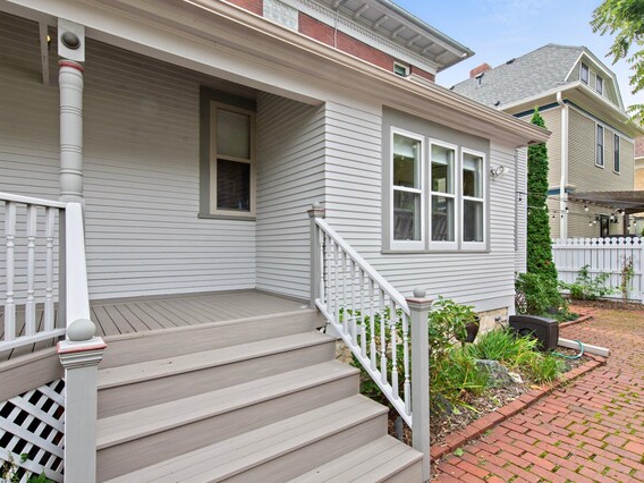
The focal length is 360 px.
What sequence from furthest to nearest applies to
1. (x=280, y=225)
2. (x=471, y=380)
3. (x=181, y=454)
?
(x=280, y=225) → (x=471, y=380) → (x=181, y=454)

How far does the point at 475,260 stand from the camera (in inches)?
235

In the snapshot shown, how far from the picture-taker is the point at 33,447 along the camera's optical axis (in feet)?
7.11

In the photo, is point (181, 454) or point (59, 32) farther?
point (59, 32)

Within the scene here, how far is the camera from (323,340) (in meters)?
3.20

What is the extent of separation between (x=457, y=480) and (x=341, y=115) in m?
3.70

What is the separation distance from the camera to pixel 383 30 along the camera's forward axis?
8.43 meters

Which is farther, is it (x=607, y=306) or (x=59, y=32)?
(x=607, y=306)

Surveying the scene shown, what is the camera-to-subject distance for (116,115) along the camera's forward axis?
4260mm

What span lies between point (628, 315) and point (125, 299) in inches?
384

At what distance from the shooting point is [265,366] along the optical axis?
111 inches

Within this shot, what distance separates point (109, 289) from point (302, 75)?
3301mm

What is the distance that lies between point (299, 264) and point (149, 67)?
10.2ft

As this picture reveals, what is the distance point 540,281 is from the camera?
25.0 ft

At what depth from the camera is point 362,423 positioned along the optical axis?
2595 millimetres

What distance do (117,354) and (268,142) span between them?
133 inches

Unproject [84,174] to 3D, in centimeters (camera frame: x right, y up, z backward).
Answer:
(-270, 77, -404)

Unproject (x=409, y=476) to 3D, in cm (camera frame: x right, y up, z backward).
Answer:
(59, -158, -240)

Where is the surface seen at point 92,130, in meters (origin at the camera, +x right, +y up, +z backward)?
(-2.65, 1.28, -4.11)

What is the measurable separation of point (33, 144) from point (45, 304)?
259cm

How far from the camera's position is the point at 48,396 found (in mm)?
2213

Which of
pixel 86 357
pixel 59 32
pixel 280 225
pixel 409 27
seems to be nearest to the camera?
pixel 86 357

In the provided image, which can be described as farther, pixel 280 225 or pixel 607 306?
pixel 607 306
